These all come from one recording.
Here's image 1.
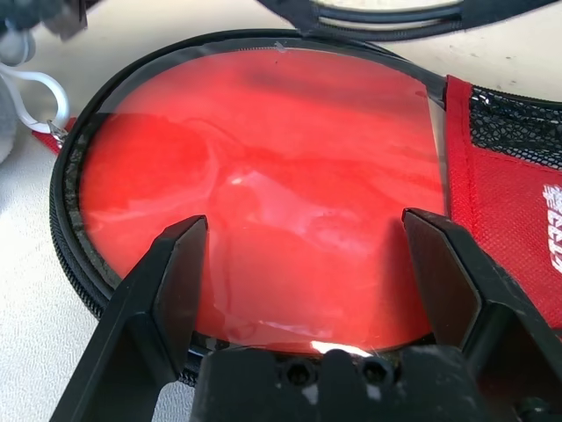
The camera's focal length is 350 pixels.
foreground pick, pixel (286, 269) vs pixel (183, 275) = pixel (183, 275)
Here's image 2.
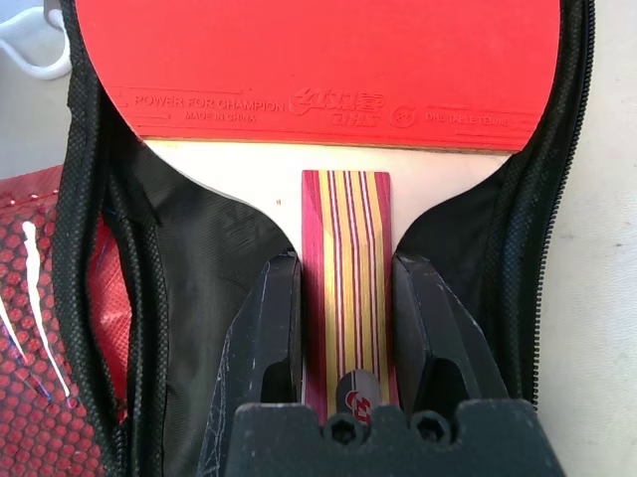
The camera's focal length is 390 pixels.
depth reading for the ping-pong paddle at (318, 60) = 11 centimetres
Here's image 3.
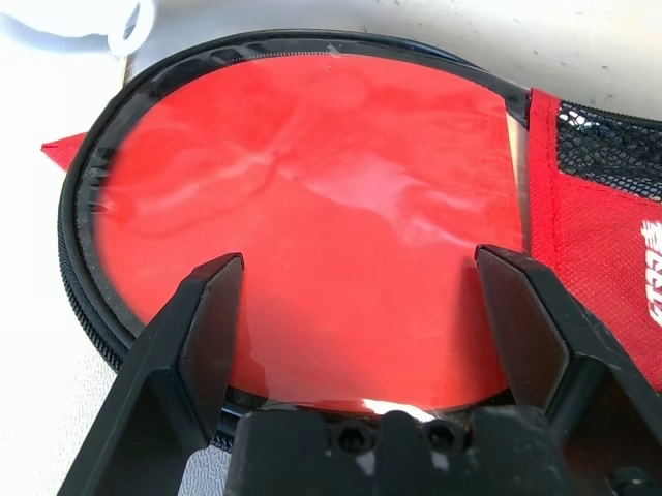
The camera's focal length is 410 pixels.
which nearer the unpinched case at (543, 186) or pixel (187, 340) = pixel (187, 340)
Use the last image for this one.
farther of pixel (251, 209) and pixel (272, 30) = pixel (272, 30)
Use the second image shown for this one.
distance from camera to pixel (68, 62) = 14 centimetres
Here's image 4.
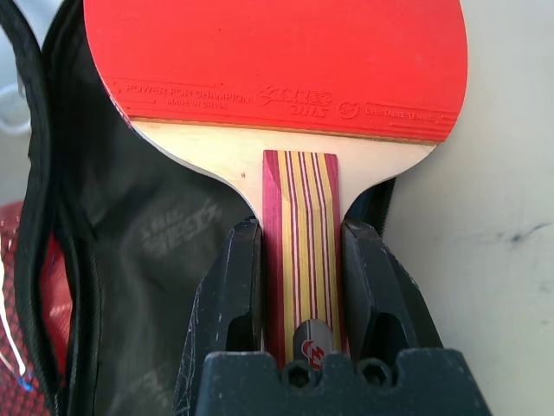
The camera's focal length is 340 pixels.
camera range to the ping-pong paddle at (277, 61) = 12 centimetres
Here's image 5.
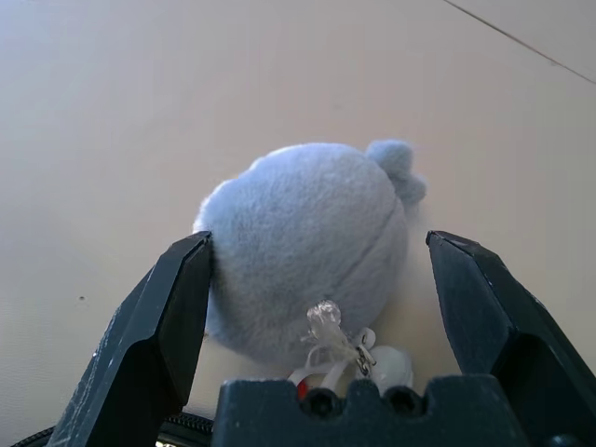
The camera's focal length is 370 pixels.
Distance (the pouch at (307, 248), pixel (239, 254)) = 2 centimetres
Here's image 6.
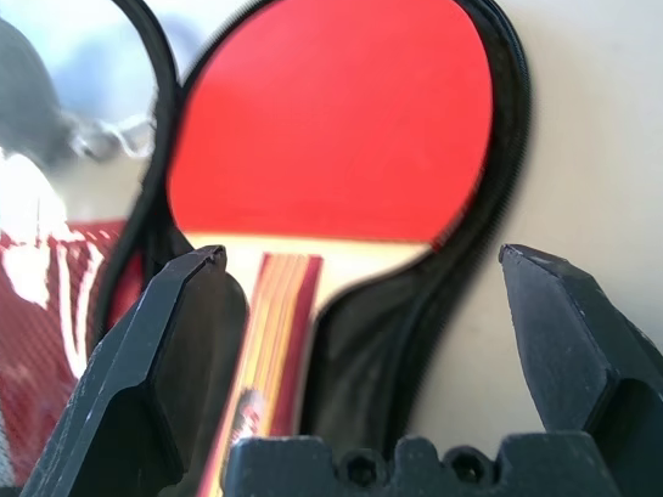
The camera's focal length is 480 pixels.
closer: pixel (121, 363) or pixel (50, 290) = pixel (121, 363)
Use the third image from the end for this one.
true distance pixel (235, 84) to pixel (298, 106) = 2 centimetres
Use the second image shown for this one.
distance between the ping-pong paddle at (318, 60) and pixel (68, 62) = 10 centimetres
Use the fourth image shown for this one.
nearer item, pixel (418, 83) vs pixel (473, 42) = pixel (418, 83)
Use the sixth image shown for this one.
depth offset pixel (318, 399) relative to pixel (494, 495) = 11 centimetres
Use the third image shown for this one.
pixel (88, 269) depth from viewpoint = 12 centimetres
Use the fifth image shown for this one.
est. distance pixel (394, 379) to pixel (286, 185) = 8 centimetres
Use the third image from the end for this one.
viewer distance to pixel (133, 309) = 14 centimetres
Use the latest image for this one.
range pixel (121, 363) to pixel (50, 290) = 19 centimetres
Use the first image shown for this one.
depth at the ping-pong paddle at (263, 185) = 14 centimetres
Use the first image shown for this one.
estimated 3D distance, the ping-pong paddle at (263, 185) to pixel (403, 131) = 7 centimetres
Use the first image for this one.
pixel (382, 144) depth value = 15 centimetres
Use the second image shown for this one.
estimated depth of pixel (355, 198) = 11 centimetres
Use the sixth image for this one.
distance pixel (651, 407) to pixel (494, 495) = 4 centimetres
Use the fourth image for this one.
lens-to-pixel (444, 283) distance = 13 centimetres
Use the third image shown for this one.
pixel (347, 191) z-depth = 14 centimetres
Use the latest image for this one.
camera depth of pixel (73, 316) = 23 centimetres
